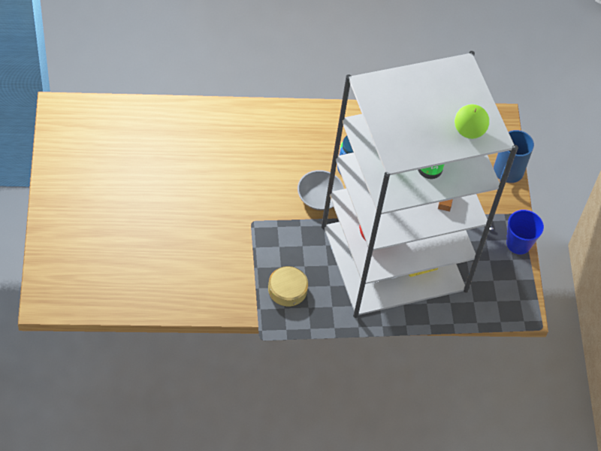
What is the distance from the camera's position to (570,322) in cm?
394.6

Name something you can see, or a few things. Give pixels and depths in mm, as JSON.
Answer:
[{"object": "cup", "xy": [523, 231], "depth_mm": 3289}, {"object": "mug", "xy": [520, 158], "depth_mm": 3292}]

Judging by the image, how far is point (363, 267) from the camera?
2981 millimetres

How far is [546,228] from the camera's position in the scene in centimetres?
410.5

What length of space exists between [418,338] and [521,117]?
2.700 ft

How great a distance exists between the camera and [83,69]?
14.044 feet

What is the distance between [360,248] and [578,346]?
106.5 cm

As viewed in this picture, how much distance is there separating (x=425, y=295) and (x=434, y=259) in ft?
0.440

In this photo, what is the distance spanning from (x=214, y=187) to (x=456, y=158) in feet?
2.477

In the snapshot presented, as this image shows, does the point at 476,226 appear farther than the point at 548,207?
No

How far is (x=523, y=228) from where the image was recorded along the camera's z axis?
328.4 cm

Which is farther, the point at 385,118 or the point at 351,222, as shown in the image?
the point at 351,222

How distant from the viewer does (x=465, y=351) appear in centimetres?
387.4

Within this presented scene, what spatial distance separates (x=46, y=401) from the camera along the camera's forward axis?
3706 mm

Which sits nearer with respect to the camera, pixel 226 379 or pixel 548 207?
pixel 226 379

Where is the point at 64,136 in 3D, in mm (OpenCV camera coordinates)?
(-542, -204, 3351)

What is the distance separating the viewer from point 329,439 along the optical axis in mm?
3709

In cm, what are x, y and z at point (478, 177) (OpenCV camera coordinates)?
(35.1, -9.5, 287.7)
